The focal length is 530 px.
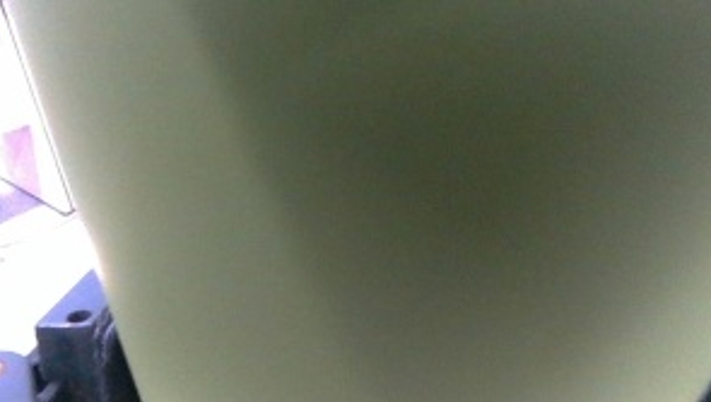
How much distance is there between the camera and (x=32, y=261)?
1.403 feet

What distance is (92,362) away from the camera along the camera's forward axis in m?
0.066

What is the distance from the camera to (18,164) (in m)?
1.713

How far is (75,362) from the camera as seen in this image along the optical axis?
66mm

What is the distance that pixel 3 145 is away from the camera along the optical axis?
67.39 inches
